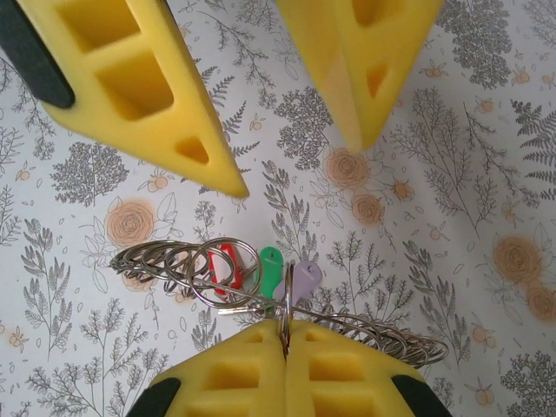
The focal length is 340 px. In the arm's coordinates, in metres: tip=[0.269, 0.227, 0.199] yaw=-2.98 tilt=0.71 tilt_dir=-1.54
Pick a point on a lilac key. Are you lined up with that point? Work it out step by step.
Lilac key: pixel (304, 279)
Where the gripper would land if lowered straight down: (258, 314)
Offset right in the image ≈ 0.037 m
Offset up in the image ≈ 0.026 m
Image right, in the arm's axes = (cos(yaw), sin(yaw)) = (cos(-2.98), sin(-2.98)) = (-0.987, -0.161)
Image up, in the arm's axes = (-sin(yaw), cos(yaw)) = (0.161, -0.987)
Move = offset right · image right + offset up · image up = 0.037 · (-0.987, -0.161) + 0.026 · (0.161, -0.987) = (-0.032, -0.032) m
Goal = tip + move = (0.269, 0.227) + (-0.032, -0.032) = (0.237, 0.195) m
Length of the move = √((-0.032)² + (-0.032)²) = 0.045 m
Lined up (within 0.02 m)? 0.045 ≥ 0.02, so no
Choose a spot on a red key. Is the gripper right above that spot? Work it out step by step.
Red key: pixel (226, 264)
Where the gripper would land if lowered straight down: (258, 314)
Offset right in the image ≈ -0.026 m
Offset up in the image ≈ 0.040 m
Image right, in the arm's axes = (cos(yaw), sin(yaw)) = (cos(-2.98), sin(-2.98)) = (-0.987, -0.161)
Image up, in the arm's axes = (-sin(yaw), cos(yaw)) = (0.161, -0.987)
Move = offset right · image right + offset up · image up = -0.026 · (-0.987, -0.161) + 0.040 · (0.161, -0.987) = (0.032, -0.035) m
Goal = tip + move = (0.269, 0.227) + (0.032, -0.035) = (0.301, 0.192) m
Length of the move = √(0.032² + (-0.035)²) = 0.047 m
Lined up (within 0.02 m)? 0.047 ≥ 0.02, so no
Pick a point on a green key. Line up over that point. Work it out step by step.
Green key: pixel (271, 261)
Where the gripper would land if lowered straight down: (258, 314)
Offset right in the image ≈ 0.010 m
Offset up in the image ≈ 0.042 m
Image right, in the arm's axes = (cos(yaw), sin(yaw)) = (cos(-2.98), sin(-2.98)) = (-0.987, -0.161)
Image up, in the arm's axes = (-sin(yaw), cos(yaw)) = (0.161, -0.987)
Move = offset right · image right + offset up · image up = 0.010 · (-0.987, -0.161) + 0.042 · (0.161, -0.987) = (-0.003, -0.043) m
Goal = tip + move = (0.269, 0.227) + (-0.003, -0.043) = (0.266, 0.184) m
Length of the move = √((-0.003)² + (-0.043)²) = 0.043 m
Already lined up (within 0.02 m)? 0.043 ≥ 0.02, so no
